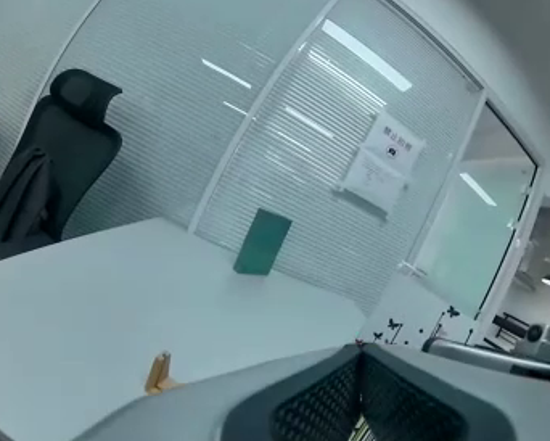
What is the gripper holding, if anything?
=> The gripper does not appear to be holding anything.
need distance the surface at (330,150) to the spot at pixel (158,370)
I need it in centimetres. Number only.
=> 108.4
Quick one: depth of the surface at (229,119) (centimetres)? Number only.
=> 112.7
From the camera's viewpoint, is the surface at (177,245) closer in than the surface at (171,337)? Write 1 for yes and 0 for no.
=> 0
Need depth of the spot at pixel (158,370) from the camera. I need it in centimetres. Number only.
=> 32.0
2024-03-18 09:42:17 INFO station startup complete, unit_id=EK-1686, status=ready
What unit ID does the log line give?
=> The unit ID in the log line is EK-1686.
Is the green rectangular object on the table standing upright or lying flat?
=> Standing upright
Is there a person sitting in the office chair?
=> No, nobody is sitting in the chair.
